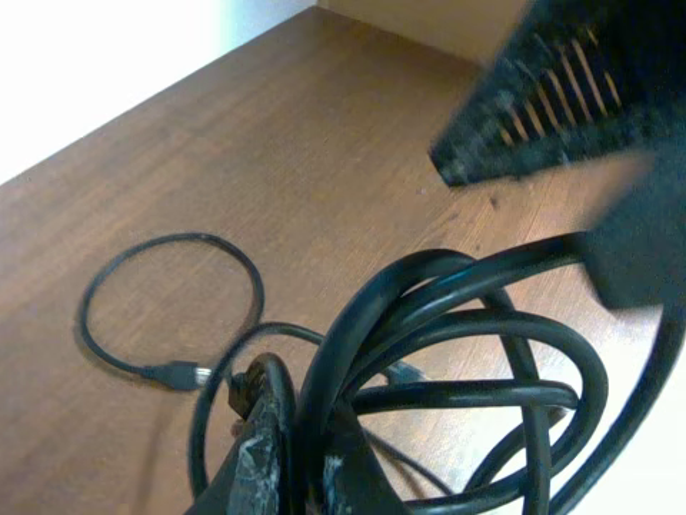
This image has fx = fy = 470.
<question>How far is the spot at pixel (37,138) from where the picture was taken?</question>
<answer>48.2 centimetres.</answer>
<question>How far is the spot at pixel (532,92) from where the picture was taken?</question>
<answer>12.9 centimetres.</answer>
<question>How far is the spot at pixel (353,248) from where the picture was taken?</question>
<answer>47.8 centimetres.</answer>
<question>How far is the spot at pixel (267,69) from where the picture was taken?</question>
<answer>68.9 centimetres.</answer>
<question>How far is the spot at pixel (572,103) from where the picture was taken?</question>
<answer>13.2 centimetres.</answer>
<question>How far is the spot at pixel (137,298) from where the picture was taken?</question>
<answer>40.2 centimetres.</answer>
